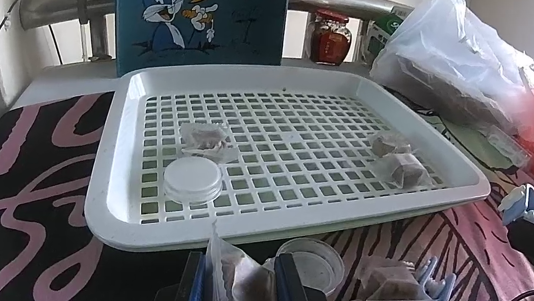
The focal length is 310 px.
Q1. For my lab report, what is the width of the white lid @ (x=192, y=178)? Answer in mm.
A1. Around 38 millimetres across.

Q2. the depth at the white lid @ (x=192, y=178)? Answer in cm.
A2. Roughly 20.4 centimetres.

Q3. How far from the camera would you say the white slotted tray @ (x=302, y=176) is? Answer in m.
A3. That's 0.235 metres.

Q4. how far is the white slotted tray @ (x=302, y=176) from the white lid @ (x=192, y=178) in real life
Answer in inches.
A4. That's roughly 3.4 inches.

